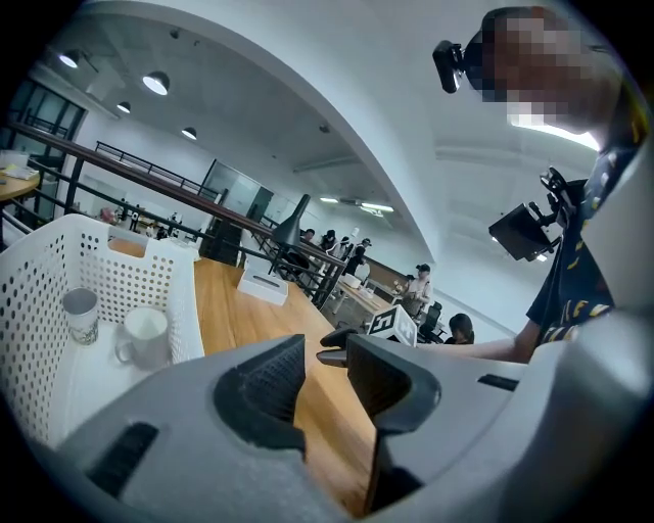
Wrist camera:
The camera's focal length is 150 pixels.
[INFO] depth reading for pixel (379, 189): 4.35 m
[INFO] pixel (200, 273) depth value: 0.53 m
[INFO] pixel (409, 246) to pixel (260, 330) depth separation: 4.01 m
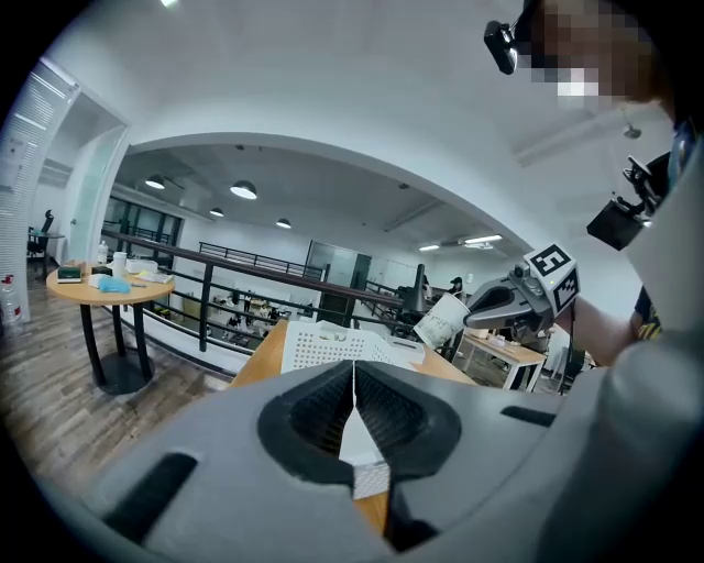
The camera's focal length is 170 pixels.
[INFO] depth reading for the basket @ (333, 345): 0.44 m
[INFO] the cup @ (444, 322) depth value: 0.24 m
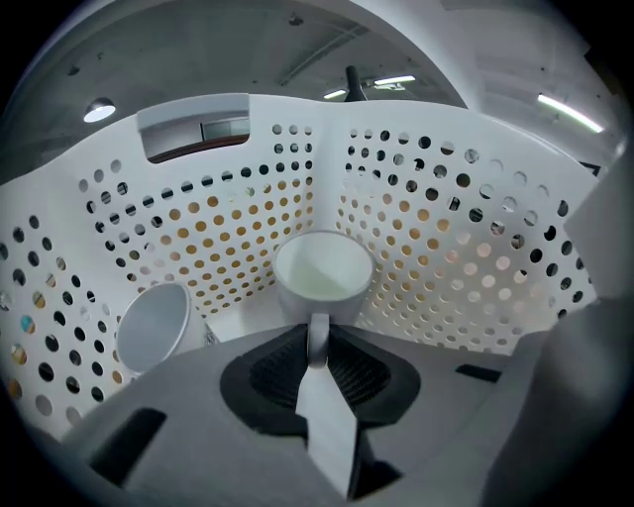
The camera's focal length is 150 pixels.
[INFO] depth reading for the white basket @ (445, 247): 0.09 m
[INFO] pixel (286, 346) depth value: 0.07 m
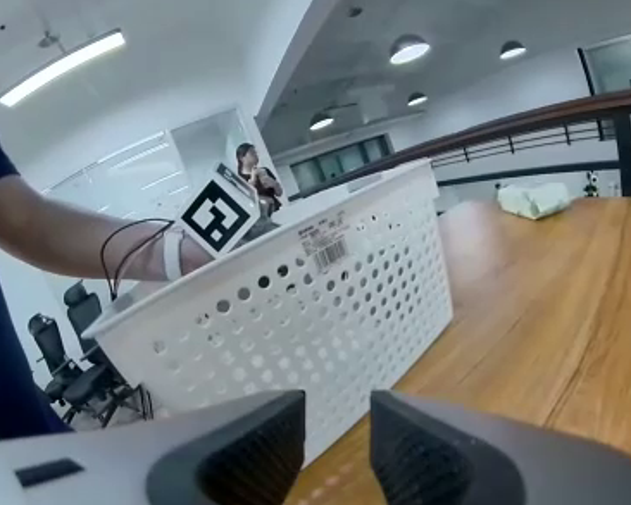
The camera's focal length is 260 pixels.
[INFO] depth reading for pixel (495, 330): 0.27 m
[INFO] the basket wall @ (307, 299) depth value: 0.19 m
